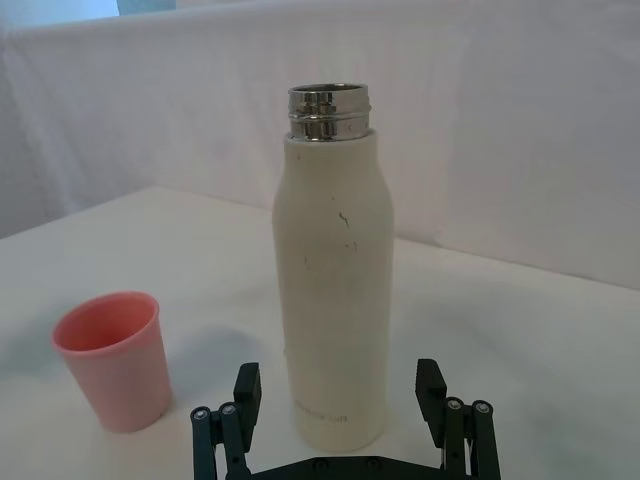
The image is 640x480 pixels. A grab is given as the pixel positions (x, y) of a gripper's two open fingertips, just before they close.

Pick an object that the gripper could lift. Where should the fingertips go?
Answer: [[46, 381], [180, 327]]

